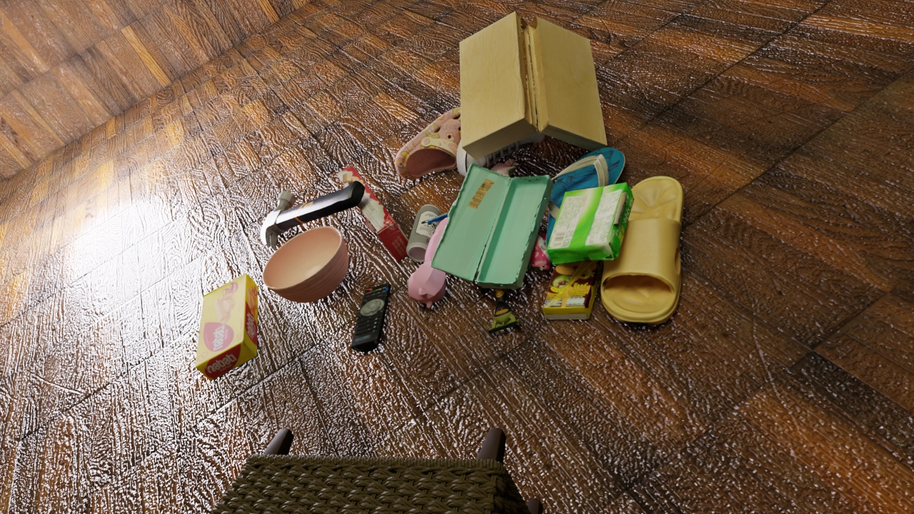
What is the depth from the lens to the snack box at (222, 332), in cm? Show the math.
Opposite edges: (227, 283), (225, 373)
Physical size across the view: about 15.5 cm
Size in the image = sqrt((227 - 225)^2 + (373 - 283)^2) = 90 px
Focal length: about 660 px
Depth = focal length * physical size / size in the image = 660 * 15.5 / 90 = 113.7 cm
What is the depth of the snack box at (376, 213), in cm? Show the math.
Opposite edges: (340, 169), (405, 256)
Physical size across the view: about 19.6 cm
Size in the image = sqrt((405 - 340)^2 + (256 - 169)^2) = 109 px
Depth = focal length * physical size / size in the image = 660 * 19.6 / 109 = 118.7 cm
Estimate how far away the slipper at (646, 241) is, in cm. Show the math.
Opposite edges: (644, 179), (640, 323)
Physical size across the view: about 19.0 cm
Size in the image = sqrt((644 - 640)^2 + (323 - 179)^2) = 144 px
Depth = focal length * physical size / size in the image = 660 * 19.0 / 144 = 87.1 cm
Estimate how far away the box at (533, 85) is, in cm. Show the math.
Opposite edges: (459, 85), (597, 85)
Physical size across the view: about 23.8 cm
Size in the image = 597 - 459 = 138 px
Depth = focal length * physical size / size in the image = 660 * 23.8 / 138 = 113.8 cm
